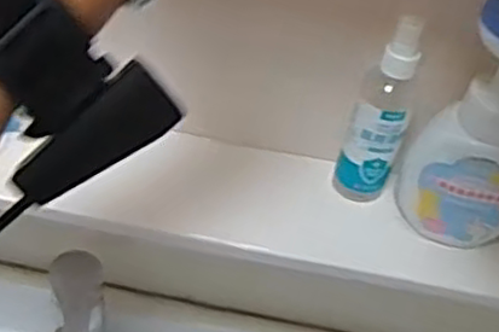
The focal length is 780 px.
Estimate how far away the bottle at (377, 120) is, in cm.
52.1
